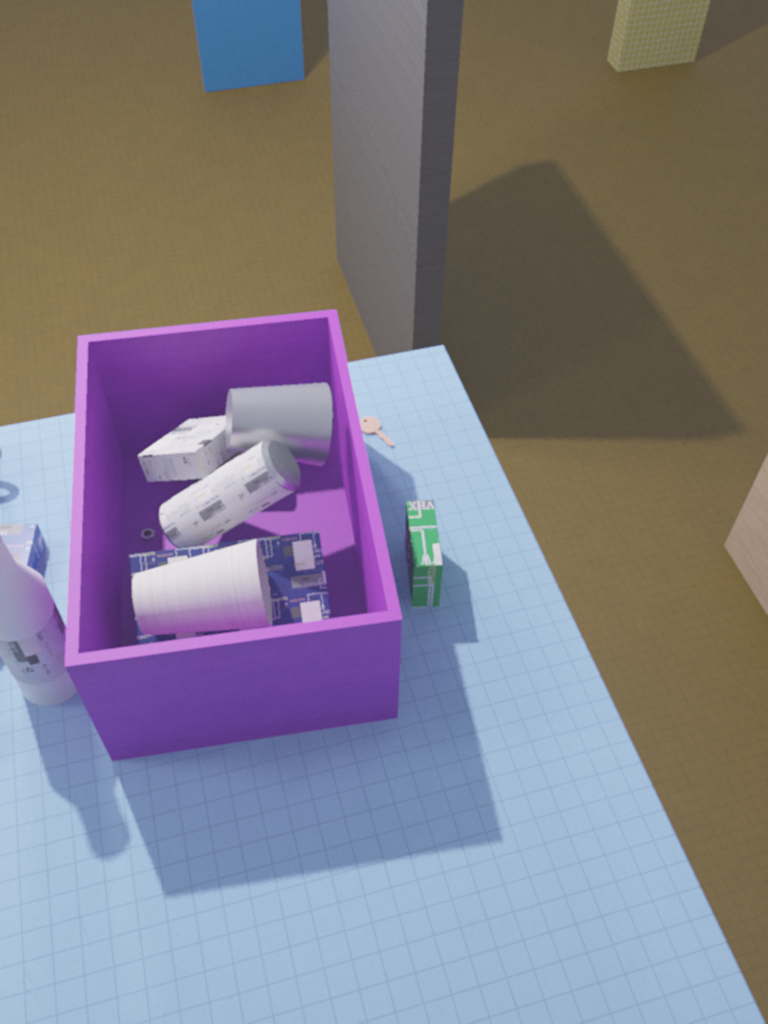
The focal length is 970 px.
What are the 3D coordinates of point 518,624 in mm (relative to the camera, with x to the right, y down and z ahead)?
(133, 112, 959)

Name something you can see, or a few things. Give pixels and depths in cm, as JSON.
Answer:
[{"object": "box", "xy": [423, 553], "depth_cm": 92.3}, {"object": "can", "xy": [230, 495], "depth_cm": 86.5}]

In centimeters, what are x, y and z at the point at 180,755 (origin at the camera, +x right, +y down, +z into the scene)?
(-18.3, 21.9, 86.9)

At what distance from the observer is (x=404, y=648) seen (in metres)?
0.941

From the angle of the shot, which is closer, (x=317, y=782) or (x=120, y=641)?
(x=317, y=782)

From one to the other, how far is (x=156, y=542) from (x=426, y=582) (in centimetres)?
29.3

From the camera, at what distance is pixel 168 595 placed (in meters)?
0.816

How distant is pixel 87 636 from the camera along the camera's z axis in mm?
782

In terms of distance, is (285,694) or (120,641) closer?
(285,694)

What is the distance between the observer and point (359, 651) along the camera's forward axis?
78.9 centimetres

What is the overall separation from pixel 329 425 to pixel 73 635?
295mm

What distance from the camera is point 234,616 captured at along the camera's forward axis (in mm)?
820

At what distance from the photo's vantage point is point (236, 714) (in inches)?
32.93

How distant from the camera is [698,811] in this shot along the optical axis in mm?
1760

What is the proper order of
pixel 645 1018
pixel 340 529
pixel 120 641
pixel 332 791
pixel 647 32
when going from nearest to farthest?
pixel 645 1018, pixel 332 791, pixel 120 641, pixel 340 529, pixel 647 32

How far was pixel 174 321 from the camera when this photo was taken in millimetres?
2592

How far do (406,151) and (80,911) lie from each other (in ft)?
4.875

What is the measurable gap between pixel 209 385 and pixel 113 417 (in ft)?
0.367
